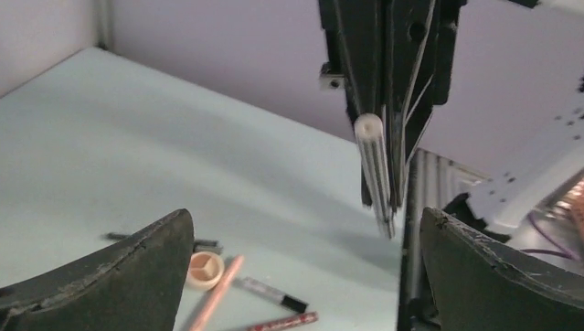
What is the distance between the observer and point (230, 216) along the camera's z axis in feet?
1.95

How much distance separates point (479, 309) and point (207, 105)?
73.0 cm

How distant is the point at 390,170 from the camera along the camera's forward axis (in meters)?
0.18

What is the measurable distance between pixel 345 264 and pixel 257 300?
14.6cm

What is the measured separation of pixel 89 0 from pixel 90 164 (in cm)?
38.3

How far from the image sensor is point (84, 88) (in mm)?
725

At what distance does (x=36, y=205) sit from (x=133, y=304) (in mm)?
528

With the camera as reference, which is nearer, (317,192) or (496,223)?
(496,223)

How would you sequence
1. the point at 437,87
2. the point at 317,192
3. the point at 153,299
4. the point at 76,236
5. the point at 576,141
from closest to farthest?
the point at 153,299
the point at 437,87
the point at 576,141
the point at 76,236
the point at 317,192

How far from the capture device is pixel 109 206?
558 mm

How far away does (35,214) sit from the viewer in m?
0.52

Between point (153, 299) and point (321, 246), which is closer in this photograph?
point (153, 299)

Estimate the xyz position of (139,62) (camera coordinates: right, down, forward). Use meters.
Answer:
(-0.314, -0.212, 0.825)

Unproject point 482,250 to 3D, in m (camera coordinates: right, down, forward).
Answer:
(0.048, 0.021, 0.095)

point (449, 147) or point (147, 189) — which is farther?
point (449, 147)

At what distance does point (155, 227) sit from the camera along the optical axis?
12.1 cm

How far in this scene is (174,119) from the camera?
0.72 meters

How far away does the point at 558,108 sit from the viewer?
2.320ft

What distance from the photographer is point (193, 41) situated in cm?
83.0

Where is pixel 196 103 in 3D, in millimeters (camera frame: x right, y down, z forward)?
(-185, -120, 773)

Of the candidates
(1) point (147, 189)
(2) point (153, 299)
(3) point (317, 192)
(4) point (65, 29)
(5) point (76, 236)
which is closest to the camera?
(2) point (153, 299)

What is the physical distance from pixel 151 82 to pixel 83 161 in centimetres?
24.2

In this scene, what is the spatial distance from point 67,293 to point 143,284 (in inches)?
1.21
